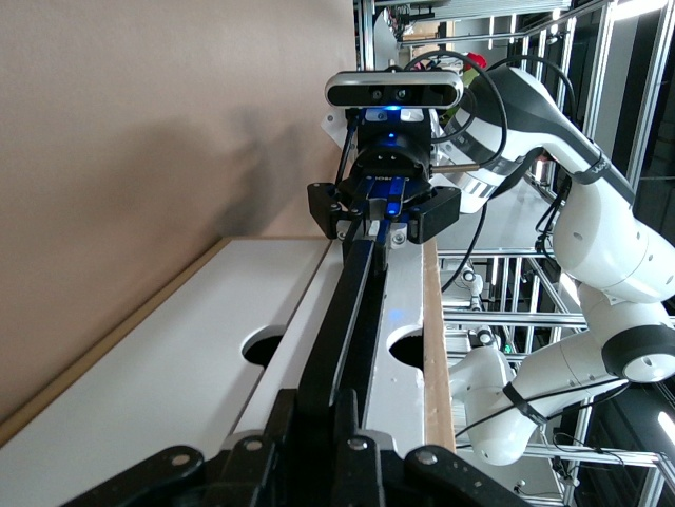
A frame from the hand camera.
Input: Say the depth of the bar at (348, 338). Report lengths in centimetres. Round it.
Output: approx. 18 centimetres
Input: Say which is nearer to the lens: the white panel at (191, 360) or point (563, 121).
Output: the white panel at (191, 360)
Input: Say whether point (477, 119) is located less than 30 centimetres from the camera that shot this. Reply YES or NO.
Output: NO
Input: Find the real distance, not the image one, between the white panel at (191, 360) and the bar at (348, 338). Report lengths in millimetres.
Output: approx. 111 millimetres
